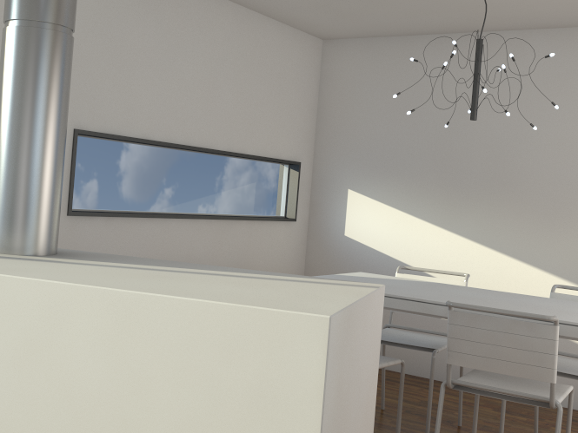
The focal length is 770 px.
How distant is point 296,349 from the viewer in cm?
167

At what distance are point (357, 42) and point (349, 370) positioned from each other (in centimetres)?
369

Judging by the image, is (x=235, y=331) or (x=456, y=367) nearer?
(x=235, y=331)

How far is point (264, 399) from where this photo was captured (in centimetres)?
169

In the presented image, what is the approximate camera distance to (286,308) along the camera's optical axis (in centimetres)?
171

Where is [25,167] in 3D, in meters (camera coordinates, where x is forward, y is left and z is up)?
(2.34, 0.81, 0.15)

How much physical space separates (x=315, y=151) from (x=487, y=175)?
1.24m

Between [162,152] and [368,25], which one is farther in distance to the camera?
[368,25]

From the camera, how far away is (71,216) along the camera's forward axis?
359 cm

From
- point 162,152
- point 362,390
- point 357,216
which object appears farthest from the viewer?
point 357,216

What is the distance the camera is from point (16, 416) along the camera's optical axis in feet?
6.13

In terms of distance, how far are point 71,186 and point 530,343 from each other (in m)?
2.13

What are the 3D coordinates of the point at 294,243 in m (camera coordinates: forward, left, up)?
(5.29, -0.03, -0.18)

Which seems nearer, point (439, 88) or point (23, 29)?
point (23, 29)

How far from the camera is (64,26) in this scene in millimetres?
2387

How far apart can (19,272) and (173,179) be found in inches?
94.8

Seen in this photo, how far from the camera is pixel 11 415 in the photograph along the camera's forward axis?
1871 millimetres

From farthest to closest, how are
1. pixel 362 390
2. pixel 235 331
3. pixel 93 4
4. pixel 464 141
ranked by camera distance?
pixel 464 141, pixel 93 4, pixel 362 390, pixel 235 331

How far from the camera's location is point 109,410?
1797mm

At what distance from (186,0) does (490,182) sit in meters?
2.12

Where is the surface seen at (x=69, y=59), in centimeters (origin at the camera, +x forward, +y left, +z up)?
(243, 70, 50)

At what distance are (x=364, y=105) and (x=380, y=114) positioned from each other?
13cm

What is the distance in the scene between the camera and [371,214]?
17.0ft
